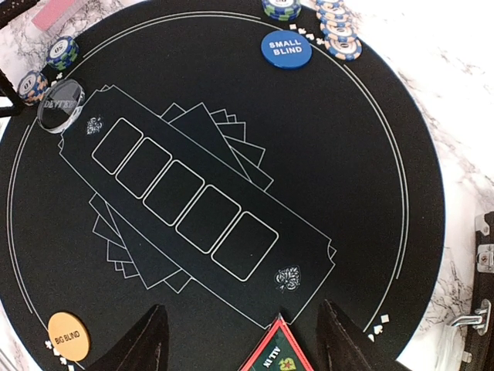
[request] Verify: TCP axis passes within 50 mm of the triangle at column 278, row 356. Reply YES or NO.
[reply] NO.
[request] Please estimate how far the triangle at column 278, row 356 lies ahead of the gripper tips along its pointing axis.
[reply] Roughly 3.8 cm.
